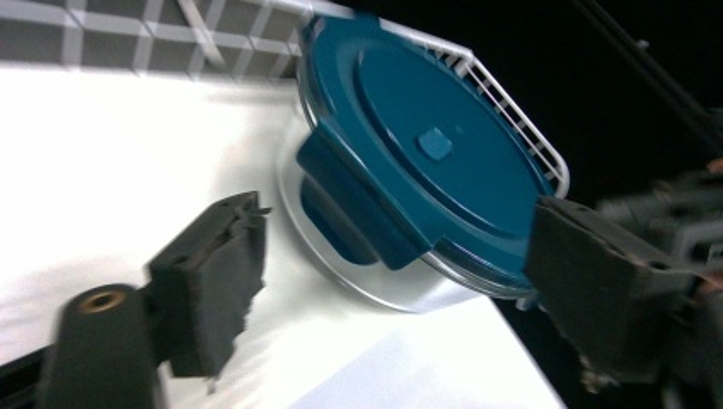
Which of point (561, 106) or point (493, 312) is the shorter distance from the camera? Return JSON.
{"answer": "point (493, 312)"}
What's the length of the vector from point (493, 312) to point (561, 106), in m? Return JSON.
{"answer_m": 0.769}
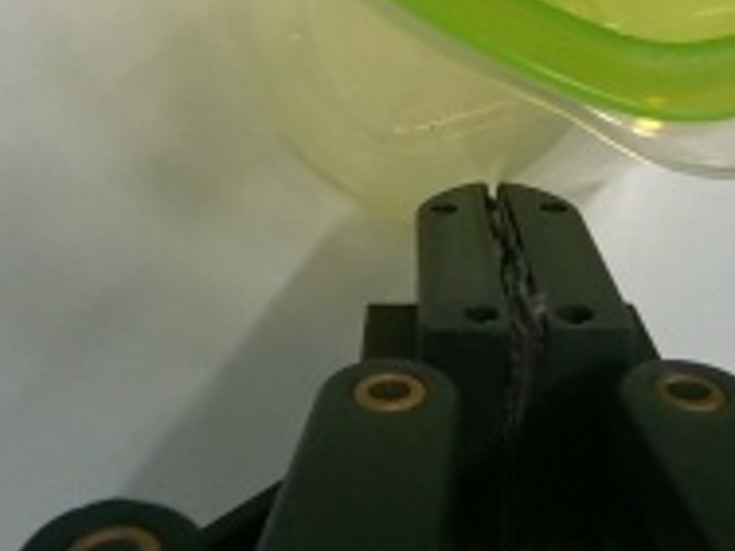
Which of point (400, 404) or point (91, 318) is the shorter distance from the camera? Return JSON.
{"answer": "point (400, 404)"}
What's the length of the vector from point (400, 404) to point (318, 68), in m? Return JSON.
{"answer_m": 0.073}
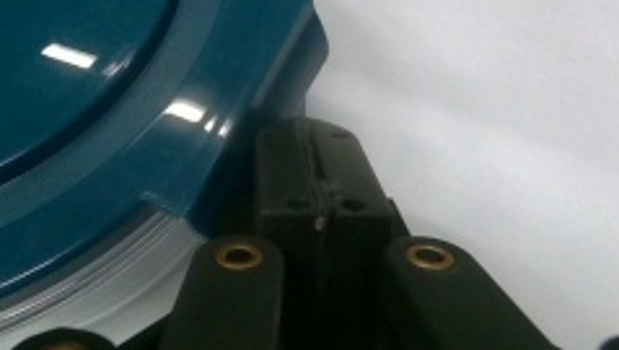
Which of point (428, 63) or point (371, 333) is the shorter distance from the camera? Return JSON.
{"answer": "point (371, 333)"}
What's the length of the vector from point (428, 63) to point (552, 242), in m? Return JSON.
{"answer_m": 0.065}
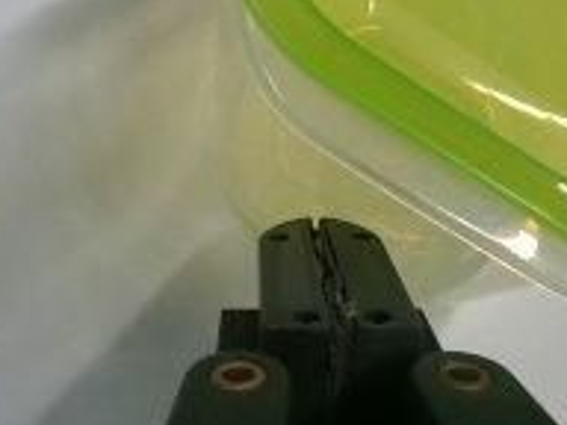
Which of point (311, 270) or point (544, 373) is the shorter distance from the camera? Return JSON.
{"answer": "point (311, 270)"}
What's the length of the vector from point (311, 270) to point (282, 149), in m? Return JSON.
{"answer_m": 0.047}
